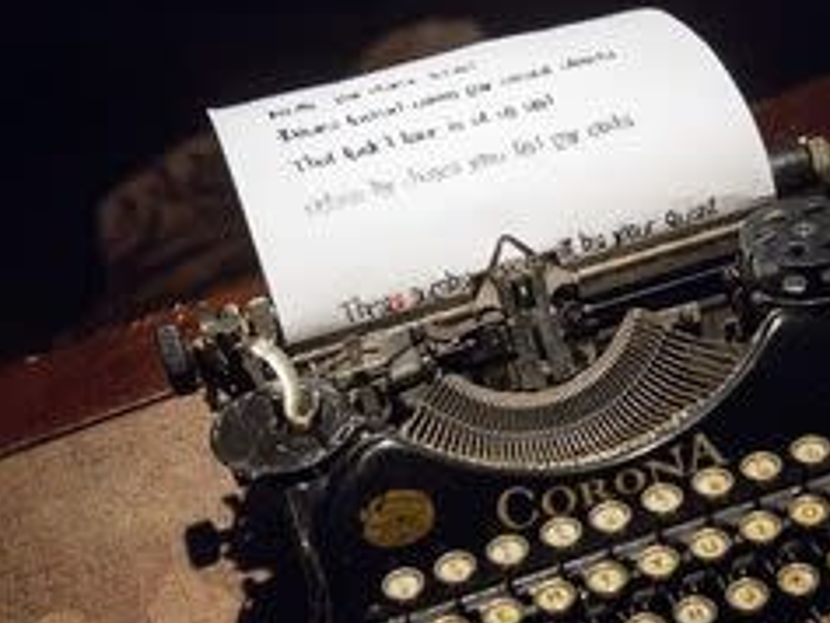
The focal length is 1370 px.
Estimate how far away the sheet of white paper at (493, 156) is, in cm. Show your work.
Endpoints: (248, 233), (737, 85)
True size ~ 20.8 cm
Apparent size = sqrt((737 - 248)**2 + (233 - 85)**2) = 511 px
Distance = focal length * true size / apparent size = 1370 * 20.8 / 511 = 55.8 cm
